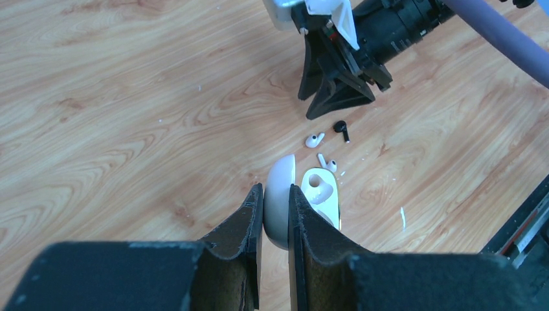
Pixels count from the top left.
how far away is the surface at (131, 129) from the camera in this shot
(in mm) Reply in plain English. I'd say 329mm.
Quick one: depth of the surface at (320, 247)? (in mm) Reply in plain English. 74mm.
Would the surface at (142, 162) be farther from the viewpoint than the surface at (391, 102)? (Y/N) N
